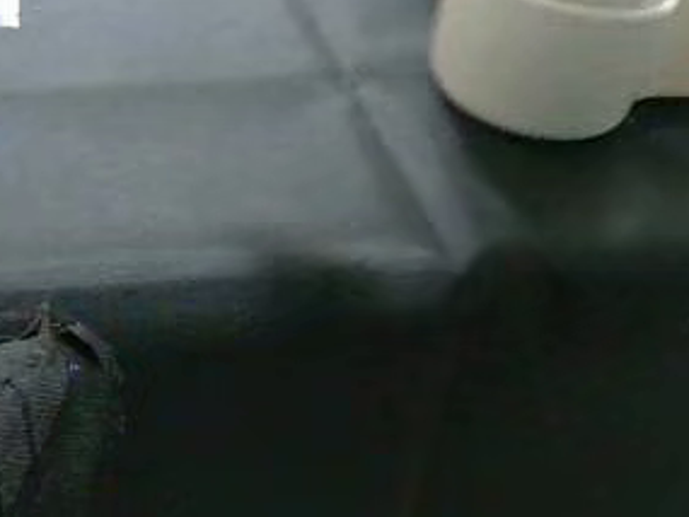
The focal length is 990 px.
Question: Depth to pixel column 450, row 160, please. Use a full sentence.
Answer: Pixel column 450, row 160 appears at a camera distance of 9 inches.

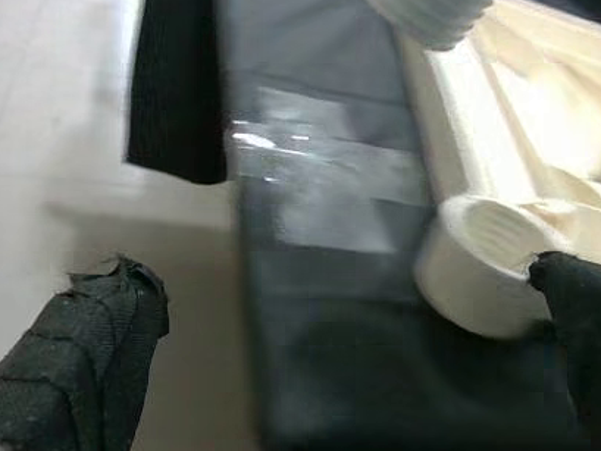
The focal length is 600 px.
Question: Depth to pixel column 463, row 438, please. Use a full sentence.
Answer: Pixel column 463, row 438 appears at a camera distance of 8 inches.

